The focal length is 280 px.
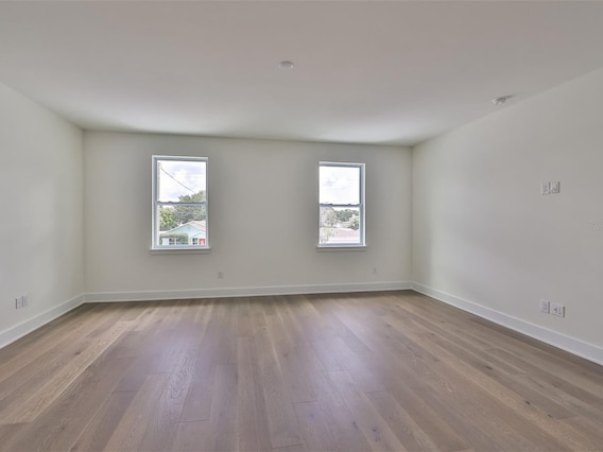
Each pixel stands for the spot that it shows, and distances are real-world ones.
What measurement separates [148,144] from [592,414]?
5265 millimetres

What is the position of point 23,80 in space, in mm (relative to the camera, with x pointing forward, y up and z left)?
(2506, 1345, 2558)

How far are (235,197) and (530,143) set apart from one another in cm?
374

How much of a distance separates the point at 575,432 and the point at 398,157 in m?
4.13

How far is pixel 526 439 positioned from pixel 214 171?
4290 mm

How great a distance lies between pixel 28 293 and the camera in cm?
291

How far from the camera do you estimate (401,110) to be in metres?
3.40

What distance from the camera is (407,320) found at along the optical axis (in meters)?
3.48

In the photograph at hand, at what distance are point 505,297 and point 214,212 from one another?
13.1 ft

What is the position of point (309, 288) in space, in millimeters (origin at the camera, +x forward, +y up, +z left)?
(4714, -1023, -122)

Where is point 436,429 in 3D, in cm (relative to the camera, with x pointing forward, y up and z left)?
(166, -116, -77)

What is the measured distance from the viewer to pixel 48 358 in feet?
7.84

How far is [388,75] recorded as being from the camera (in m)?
2.57

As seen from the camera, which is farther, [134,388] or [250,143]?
[250,143]

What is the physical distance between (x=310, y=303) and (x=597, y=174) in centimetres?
328

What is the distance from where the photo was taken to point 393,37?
6.68ft

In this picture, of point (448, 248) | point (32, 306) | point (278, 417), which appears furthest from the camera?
point (448, 248)

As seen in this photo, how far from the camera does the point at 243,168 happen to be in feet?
14.7

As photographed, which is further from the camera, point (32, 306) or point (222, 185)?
point (222, 185)

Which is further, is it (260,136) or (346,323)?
(260,136)

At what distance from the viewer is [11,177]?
268 centimetres

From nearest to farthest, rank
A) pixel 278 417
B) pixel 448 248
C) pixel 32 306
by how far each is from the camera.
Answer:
1. pixel 278 417
2. pixel 32 306
3. pixel 448 248

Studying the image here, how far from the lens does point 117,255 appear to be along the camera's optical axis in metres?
4.09
